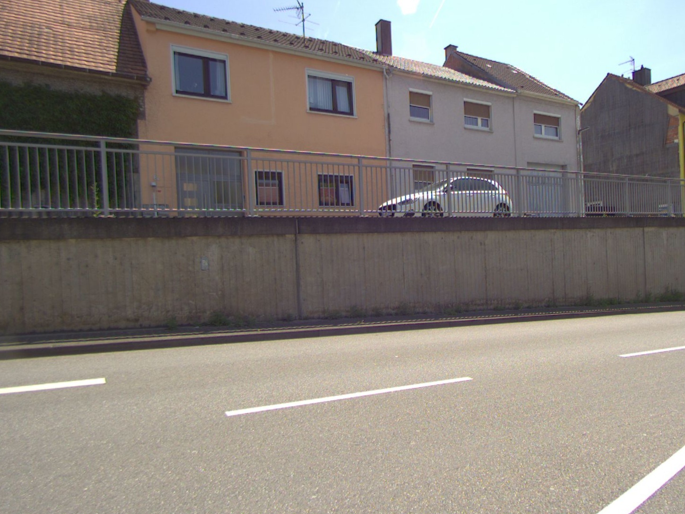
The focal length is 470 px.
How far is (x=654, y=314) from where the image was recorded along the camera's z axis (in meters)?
11.7

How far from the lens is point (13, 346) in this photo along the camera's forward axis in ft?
22.4

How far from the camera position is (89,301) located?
8.08 m

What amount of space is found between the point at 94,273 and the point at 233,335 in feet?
8.23

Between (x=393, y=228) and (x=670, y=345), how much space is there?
5739mm

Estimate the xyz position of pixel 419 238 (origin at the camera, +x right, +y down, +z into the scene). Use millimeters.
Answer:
(1827, -413, 10872)

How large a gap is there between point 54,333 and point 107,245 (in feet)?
4.99

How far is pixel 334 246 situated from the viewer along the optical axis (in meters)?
9.94

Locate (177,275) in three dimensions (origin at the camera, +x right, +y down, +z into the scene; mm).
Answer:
(-2923, 324, 8651)

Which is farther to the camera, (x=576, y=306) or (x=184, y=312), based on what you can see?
(x=576, y=306)

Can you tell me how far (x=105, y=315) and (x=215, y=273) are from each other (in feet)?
6.16

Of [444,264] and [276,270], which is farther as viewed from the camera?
[444,264]

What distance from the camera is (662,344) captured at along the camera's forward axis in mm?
7603

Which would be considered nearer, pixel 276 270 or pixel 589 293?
pixel 276 270

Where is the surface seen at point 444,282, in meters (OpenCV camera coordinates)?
(2.49, 0.59, 11.19)

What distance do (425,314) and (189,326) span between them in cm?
484

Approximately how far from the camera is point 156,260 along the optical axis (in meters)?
8.50

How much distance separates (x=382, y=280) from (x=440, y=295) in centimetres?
165

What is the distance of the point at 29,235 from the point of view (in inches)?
302

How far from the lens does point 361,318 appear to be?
32.6 feet

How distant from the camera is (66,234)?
7.84 metres

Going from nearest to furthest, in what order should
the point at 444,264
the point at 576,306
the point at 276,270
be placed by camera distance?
1. the point at 276,270
2. the point at 444,264
3. the point at 576,306

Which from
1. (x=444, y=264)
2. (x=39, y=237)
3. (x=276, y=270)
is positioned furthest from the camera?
(x=444, y=264)
